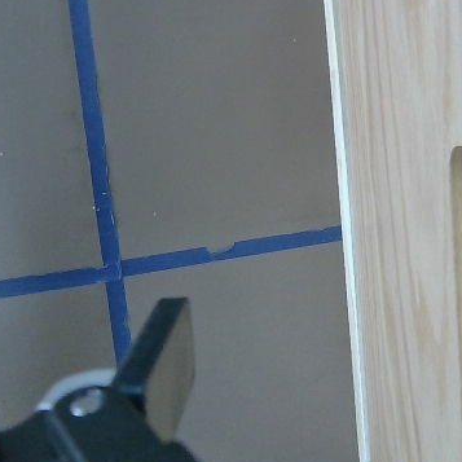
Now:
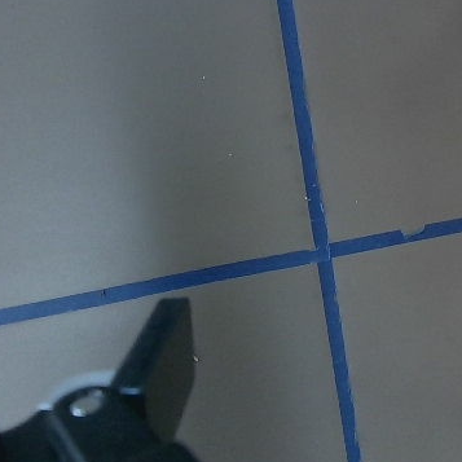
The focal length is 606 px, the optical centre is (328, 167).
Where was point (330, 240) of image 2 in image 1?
[122, 256]
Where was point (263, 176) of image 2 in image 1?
[42, 181]
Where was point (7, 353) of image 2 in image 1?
out of view
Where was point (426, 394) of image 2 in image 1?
[231, 431]
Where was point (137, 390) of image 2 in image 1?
on the gripper
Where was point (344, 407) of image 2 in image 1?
hidden
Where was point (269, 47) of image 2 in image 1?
[55, 33]
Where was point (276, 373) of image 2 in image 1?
hidden
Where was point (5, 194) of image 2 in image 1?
out of view
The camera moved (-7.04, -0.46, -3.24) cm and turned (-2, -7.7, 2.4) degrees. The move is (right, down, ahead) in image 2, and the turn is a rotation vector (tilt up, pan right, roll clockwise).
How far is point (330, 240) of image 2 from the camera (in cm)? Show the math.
Match in image 1: (122, 256)
Lens distortion: small
With the camera's turn undone = (122, 256) rotated by (2, 7.7, -2.4) degrees = (213, 238)
Shift in x = 213 - 330 = -117 px
Pixels from centre = 213 - 328 = -115 px
Depth = (focal length × move right - pixels from centre × move ahead) / shift = (606 × (-7.04) - (-115) × (-3.24)) / (-117) = (-4266.24 - 372.6) / (-117) = -4638.84 / (-117) = 39.6 cm
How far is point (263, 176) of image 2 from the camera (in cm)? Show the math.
Match in image 1: (42, 181)
Lens distortion: small
With the camera's turn undone = (42, 181) rotated by (2, 7.7, -2.4) degrees = (137, 169)
Shift in x = 137 - 263 = -126 px
Pixels from centre = 137 - 328 = -191 px
Depth = (focal length × move right - pixels from centre × move ahead) / shift = (606 × (-7.04) - (-191) × (-3.24)) / (-126) = (-4266.24 - 618.84) / (-126) = -4885.08 / (-126) = 38.8 cm
